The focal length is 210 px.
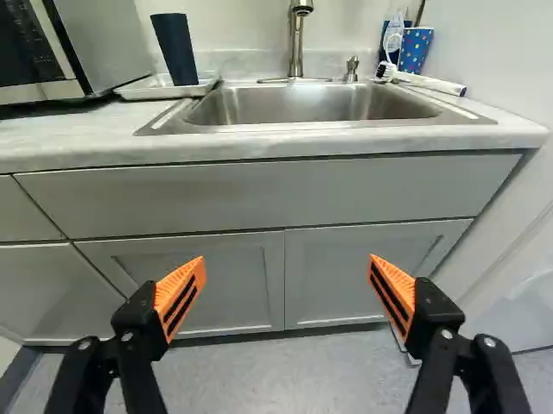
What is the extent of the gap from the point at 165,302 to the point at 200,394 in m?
0.874

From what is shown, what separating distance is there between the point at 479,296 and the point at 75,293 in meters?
1.054

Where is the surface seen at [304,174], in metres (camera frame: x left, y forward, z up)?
(-0.035, 0.358, 0.071)

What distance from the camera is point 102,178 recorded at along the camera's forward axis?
0.332 meters

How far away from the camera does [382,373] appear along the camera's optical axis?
30.74 inches

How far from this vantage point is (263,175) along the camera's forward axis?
0.352m

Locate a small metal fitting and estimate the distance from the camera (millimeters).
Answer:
[352,70], 686 millimeters

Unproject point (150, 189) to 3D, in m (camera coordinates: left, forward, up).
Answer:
(0.229, 0.352, 0.045)

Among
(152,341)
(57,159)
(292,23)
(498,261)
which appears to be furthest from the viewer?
(292,23)

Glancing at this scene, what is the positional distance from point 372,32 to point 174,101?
2.391 feet

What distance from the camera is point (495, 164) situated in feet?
1.223

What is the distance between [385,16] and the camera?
2.271ft

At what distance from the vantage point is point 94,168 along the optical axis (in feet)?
1.072

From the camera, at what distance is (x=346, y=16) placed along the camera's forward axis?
2.260 ft

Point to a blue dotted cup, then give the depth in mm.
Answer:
(415,48), 635 mm

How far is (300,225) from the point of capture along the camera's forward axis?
0.428 metres

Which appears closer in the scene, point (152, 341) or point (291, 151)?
point (152, 341)

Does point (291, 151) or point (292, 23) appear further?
point (292, 23)

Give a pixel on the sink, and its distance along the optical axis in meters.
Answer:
(203, 111), 0.501 meters

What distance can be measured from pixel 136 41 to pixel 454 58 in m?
0.913

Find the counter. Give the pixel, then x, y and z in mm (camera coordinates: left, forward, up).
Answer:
[79,139], at (336, 329, 125)

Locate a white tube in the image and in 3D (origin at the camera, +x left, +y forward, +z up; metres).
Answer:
(432, 84), at (-0.429, 0.586, 0.382)

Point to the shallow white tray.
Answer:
(143, 91)
